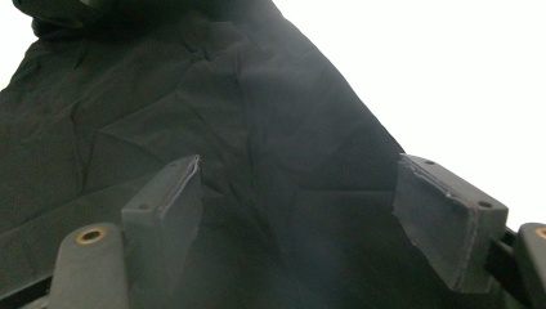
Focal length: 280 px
The spot at pixel x=414, y=280 is at a depth of 9.5 centimetres.
The photo places the cloth at x=192, y=97 at a depth of 18.6 centimetres.
The spot at pixel x=283, y=211 is at a depth of 12.6 centimetres.
